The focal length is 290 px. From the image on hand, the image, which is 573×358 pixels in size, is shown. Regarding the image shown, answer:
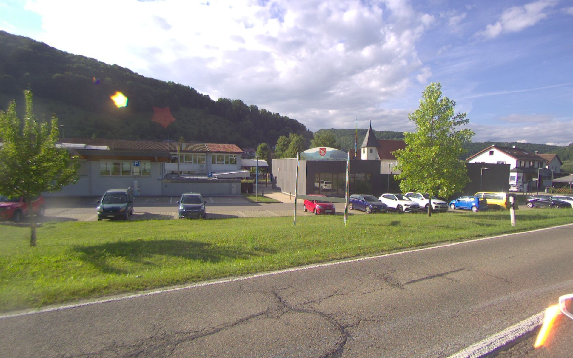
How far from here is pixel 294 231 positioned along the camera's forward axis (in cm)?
1018

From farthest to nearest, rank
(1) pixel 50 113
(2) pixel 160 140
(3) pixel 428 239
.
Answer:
(2) pixel 160 140, (1) pixel 50 113, (3) pixel 428 239

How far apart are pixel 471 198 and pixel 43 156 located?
3319 centimetres

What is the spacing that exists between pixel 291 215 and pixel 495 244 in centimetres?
1329

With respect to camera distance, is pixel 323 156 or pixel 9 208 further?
pixel 9 208

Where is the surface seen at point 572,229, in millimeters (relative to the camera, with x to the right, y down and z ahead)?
(9453, 1558, 9777)

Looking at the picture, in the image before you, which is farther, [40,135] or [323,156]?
[323,156]

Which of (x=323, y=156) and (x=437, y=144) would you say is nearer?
(x=323, y=156)

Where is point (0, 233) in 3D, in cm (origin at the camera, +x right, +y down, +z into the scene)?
(-1225, 212, 1248)

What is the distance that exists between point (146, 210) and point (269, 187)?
28.1 m

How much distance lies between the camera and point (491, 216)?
51.2 feet

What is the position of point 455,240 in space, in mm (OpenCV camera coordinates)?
(4370, 1483, 7706)

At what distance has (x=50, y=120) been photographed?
9116 millimetres

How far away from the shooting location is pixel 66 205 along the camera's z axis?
2366cm

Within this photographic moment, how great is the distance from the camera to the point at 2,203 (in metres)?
16.1

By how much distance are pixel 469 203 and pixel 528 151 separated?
64187 mm

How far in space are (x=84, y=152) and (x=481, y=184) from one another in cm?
5487

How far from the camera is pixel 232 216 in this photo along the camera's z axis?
1945 centimetres

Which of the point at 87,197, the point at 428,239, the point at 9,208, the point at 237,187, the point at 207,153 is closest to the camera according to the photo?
the point at 428,239

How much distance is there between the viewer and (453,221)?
12994 mm

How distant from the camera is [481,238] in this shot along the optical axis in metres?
7.89

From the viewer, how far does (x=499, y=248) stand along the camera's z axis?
6704 millimetres

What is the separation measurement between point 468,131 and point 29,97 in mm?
19354
